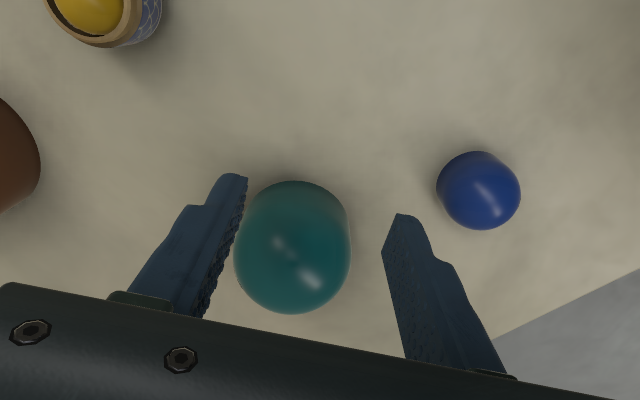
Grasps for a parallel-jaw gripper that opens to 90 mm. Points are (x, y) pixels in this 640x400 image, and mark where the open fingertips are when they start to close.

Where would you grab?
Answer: [[429, 217], [519, 151]]

